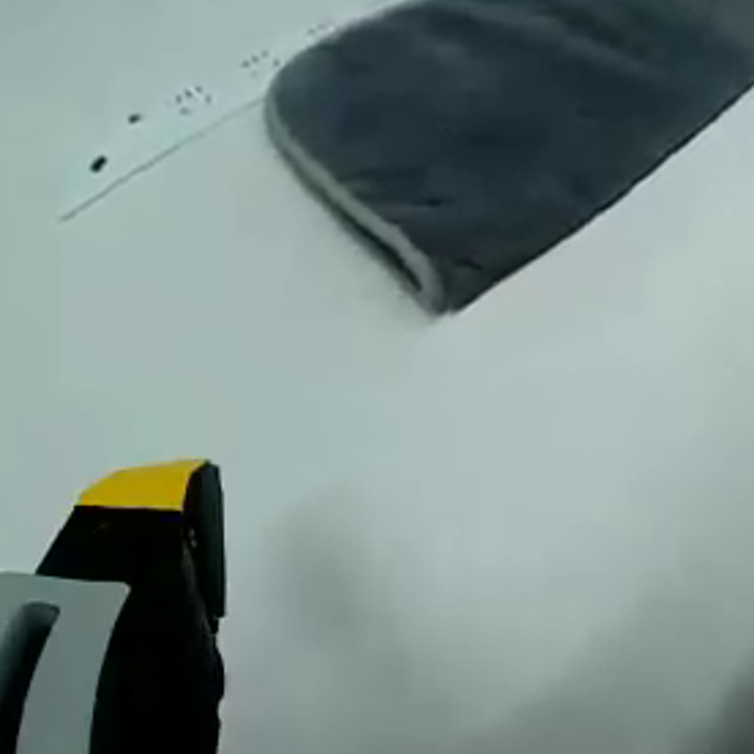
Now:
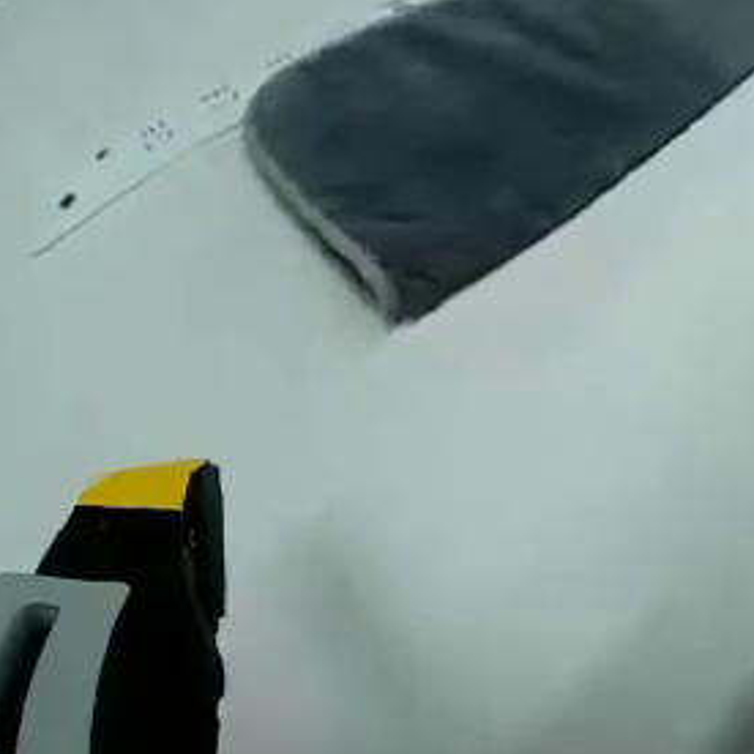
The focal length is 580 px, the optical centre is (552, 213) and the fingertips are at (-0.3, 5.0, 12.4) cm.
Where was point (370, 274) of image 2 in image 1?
[413, 261]
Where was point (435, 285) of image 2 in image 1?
[481, 272]
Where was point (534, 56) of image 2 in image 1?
[566, 39]
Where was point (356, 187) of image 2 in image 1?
[387, 170]
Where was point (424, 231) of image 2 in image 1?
[453, 216]
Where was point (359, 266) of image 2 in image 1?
[400, 252]
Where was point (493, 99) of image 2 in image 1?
[521, 83]
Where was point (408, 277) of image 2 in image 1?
[454, 264]
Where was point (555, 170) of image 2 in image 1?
[599, 157]
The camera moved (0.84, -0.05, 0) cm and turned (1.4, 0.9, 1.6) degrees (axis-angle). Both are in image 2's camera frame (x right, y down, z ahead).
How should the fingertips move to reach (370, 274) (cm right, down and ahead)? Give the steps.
Match in image 1: (413, 261)
Lens distortion: too large to triangulate
Depth by eye ≈ 19.1 cm
Right of the camera ≈ -6.3 cm
Down from the camera ≈ 2.1 cm
From the fingertips = (right, down, depth) − fingertips = (-6.3, 2.1, 19.1) − (-0.3, 5.0, 12.4) = (-6.0, -2.9, 6.7) cm
Is that point where the fingertips would close? no
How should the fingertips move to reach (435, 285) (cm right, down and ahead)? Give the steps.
Match in image 1: (481, 272)
Lens distortion: too large to triangulate
Depth by eye ≈ 18.7 cm
Right of the camera ≈ -3.9 cm
Down from the camera ≈ 2.4 cm
From the fingertips = (right, down, depth) − fingertips = (-3.9, 2.4, 18.7) − (-0.3, 5.0, 12.4) = (-3.6, -2.6, 6.3) cm
Is that point where the fingertips would close? no
